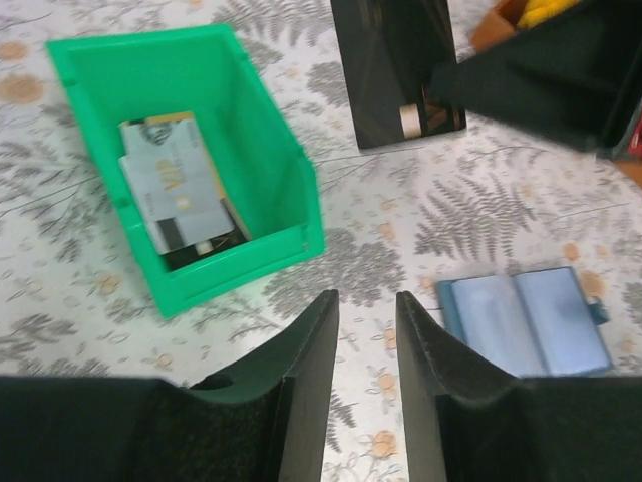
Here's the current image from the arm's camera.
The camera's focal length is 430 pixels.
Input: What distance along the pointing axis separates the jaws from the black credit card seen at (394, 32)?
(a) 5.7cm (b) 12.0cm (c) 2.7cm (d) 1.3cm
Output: b
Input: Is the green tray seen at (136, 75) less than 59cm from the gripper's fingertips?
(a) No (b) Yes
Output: b
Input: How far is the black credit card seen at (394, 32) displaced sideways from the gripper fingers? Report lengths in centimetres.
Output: right 1.1cm
